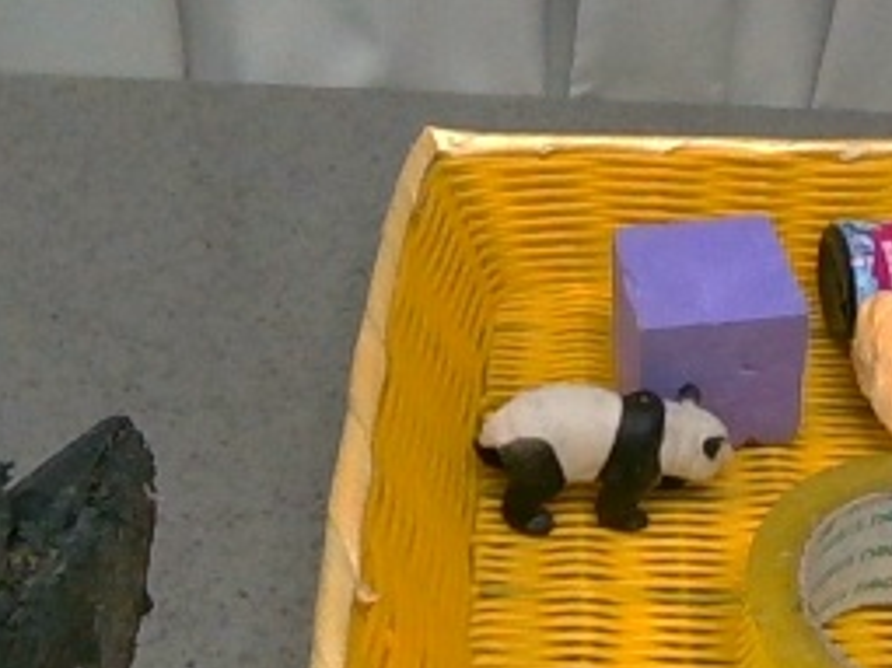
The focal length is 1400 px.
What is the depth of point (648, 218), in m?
0.57
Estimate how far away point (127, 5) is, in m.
0.69
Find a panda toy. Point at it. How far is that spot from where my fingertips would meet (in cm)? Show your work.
Where the fingertips would meet: pixel (734, 468), depth ≈ 10.2 cm
Panda toy: pixel (561, 435), depth ≈ 44.1 cm
Forward = object depth − fingertip depth = 44.1 − 10.2 = 33.9 cm
Right of the fingertips ≈ -2.0 cm
Down from the fingertips ≈ 5.1 cm
Total distance = √(forward² + right² + down²) = √(33.9² + (-2.0)² + 5.1²) = 34.3 cm
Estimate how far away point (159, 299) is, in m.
0.56
